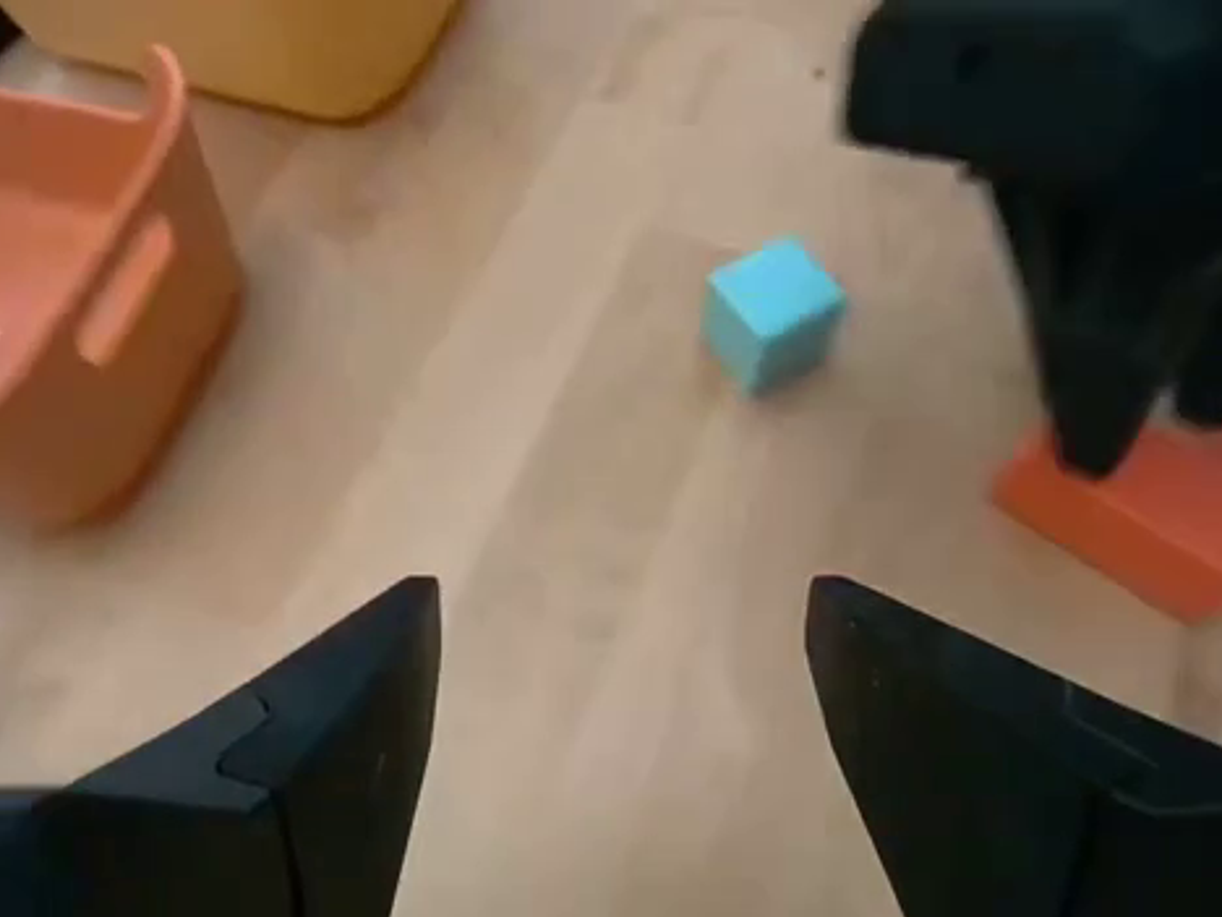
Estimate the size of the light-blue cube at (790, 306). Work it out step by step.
Actual size ≈ 4.1 cm
Endpoints: (711, 346), (837, 283)
Size in the image = √((837 - 711)² + (346 - 283)²) = 141 px
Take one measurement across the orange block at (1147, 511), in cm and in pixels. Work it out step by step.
Actual size ≈ 4.0 cm
Endpoints: (1109, 576), (1189, 441)
Size in the image = √((1189 - 1109)² + (576 - 441)²) = 157 px
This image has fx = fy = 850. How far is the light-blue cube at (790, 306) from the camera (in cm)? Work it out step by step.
Depth = focal length · actual size / size in the image = 850 · 4.1 / 141 = 24.7 cm
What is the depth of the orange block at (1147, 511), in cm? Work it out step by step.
Depth = focal length · actual size / size in the image = 850 · 4.0 / 157 = 21.7 cm
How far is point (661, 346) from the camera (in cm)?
27.8
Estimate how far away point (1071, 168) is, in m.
0.118
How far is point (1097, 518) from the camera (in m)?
0.220
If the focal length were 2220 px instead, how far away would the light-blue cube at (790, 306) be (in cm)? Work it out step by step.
Depth = focal length · actual size / size in the image = 2220 · 4.1 / 141 = 64.6 cm
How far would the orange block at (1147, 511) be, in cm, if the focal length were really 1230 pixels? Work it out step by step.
Depth = focal length · actual size / size in the image = 1230 · 4.0 / 157 = 31.3 cm
